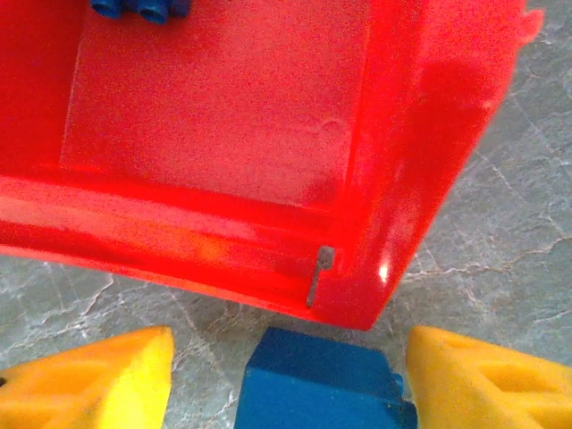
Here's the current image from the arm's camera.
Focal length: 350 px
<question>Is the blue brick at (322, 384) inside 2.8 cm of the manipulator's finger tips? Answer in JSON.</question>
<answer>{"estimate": true}</answer>
